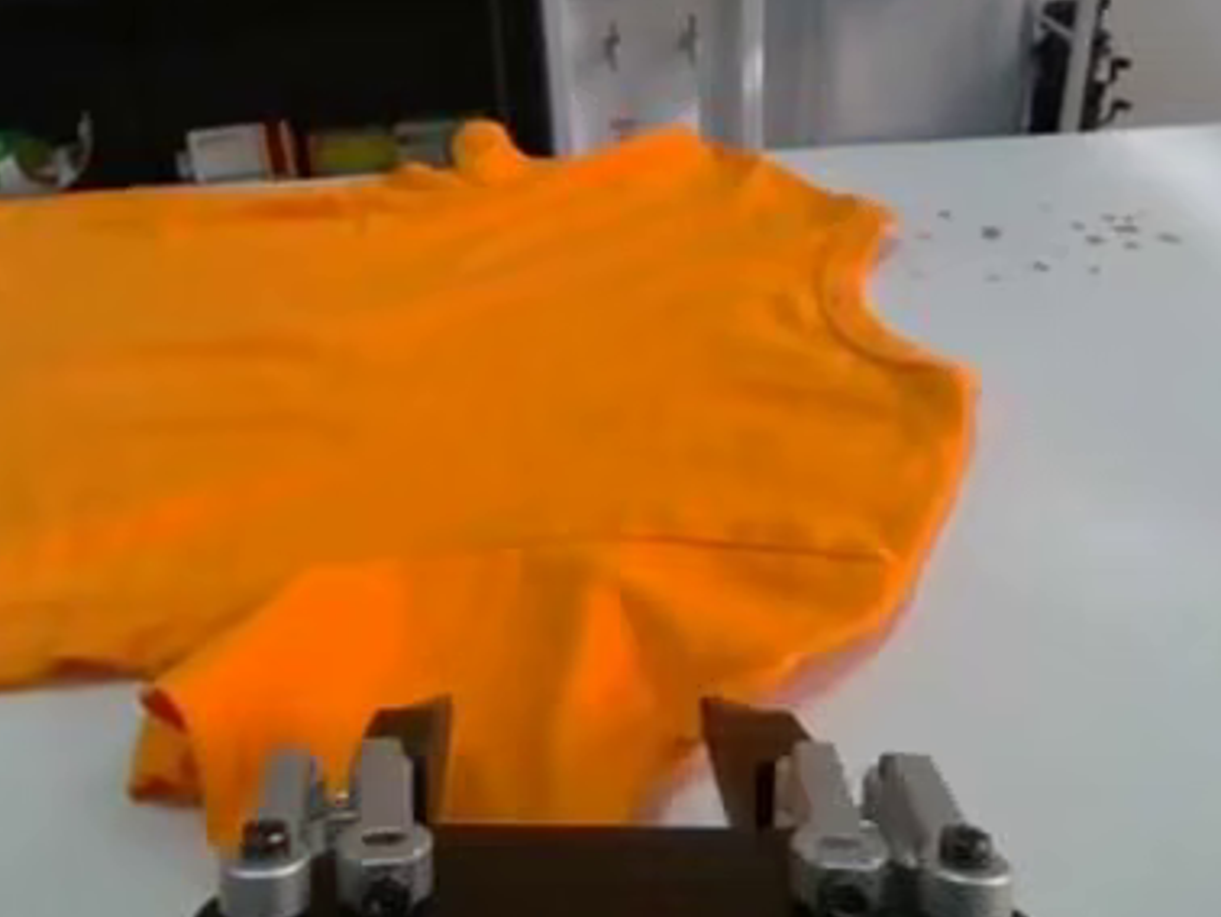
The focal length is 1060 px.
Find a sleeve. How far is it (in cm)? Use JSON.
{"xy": [576, 644], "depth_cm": 25.2}
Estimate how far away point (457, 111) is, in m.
1.864
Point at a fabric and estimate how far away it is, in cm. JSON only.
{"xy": [486, 431], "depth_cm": 36.2}
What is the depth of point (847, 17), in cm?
173.1
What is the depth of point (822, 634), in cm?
25.4
